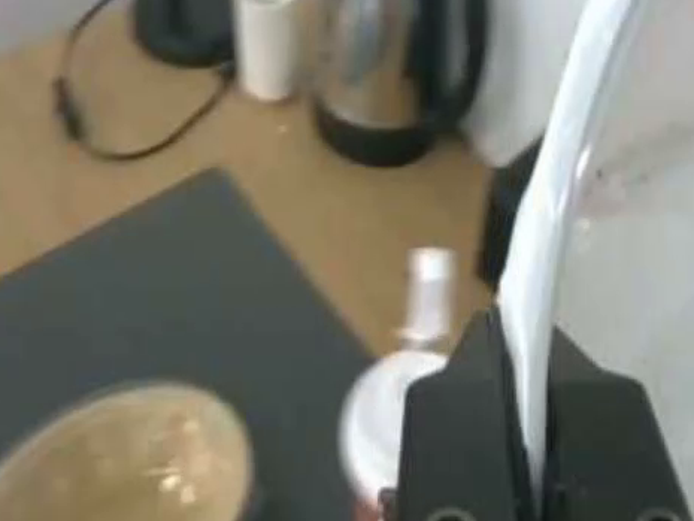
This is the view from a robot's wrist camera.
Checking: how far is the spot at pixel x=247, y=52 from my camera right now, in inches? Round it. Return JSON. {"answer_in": 35}
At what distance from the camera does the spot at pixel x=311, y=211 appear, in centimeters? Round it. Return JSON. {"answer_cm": 81}
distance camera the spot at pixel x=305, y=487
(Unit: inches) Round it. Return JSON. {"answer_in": 24}
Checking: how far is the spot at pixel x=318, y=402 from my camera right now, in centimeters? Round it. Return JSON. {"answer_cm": 66}
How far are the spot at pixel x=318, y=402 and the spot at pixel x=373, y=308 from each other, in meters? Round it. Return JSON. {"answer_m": 0.11}
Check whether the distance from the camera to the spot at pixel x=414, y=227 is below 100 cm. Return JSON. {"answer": true}
